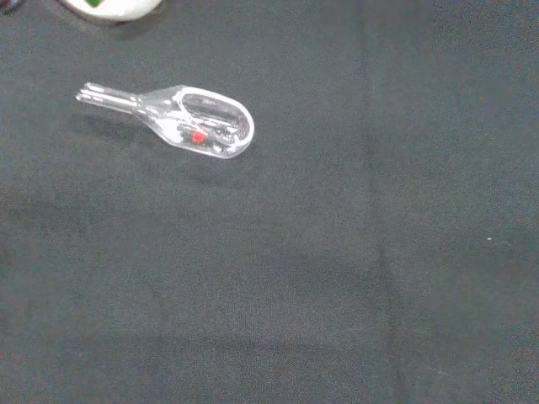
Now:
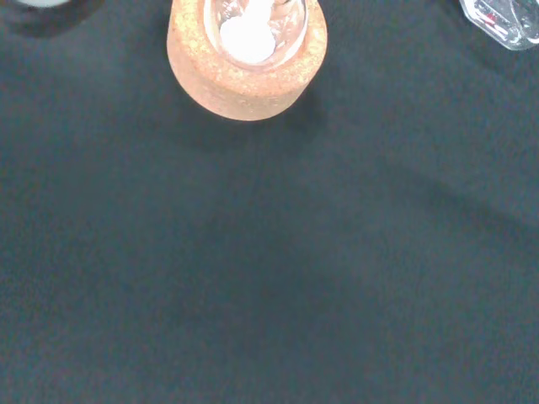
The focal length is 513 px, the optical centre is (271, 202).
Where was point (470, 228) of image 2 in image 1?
[212, 375]
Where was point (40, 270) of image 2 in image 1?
out of view
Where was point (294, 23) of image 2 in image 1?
out of view
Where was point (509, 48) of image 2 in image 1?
[226, 157]
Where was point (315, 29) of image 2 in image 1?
out of view
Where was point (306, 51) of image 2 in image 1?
out of view
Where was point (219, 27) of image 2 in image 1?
out of view
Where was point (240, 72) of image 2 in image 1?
out of view
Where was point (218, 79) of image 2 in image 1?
out of view
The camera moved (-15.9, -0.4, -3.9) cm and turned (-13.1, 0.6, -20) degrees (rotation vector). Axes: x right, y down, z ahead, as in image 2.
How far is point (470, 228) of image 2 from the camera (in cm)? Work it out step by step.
Same point in image 1: (212, 375)
Lens distortion: small
Corrected for the turn = (212, 375) rotated by (13.1, -0.6, 20) degrees = (176, 224)
Shift in x = 176 - 470 = -294 px
Pixels from centre = 176 - 271 = -95 px
Depth = (focal length × move right - pixels from centre × move ahead) / shift = (513 × (-15.9) - (-95) × (-3.9)) / (-294) = (-8156.7 - 370.5) / (-294) = -8527.2 / (-294) = 29.0 cm
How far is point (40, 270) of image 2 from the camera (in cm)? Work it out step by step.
Same point in image 1: out of view, so can't triangulate
Depth ≈ 22.2 cm
